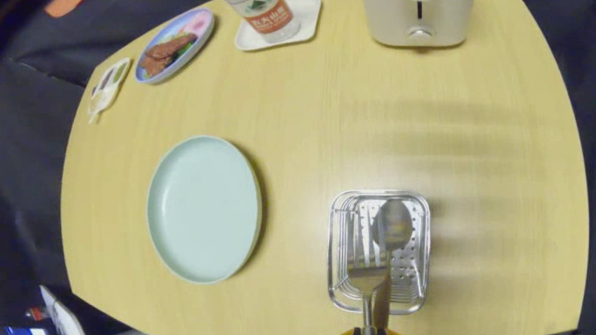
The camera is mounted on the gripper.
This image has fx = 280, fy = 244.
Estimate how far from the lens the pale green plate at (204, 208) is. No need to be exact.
36 cm.
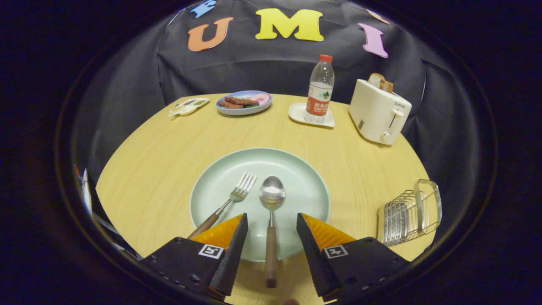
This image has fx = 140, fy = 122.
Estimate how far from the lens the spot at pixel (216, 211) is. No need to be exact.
16 cm.
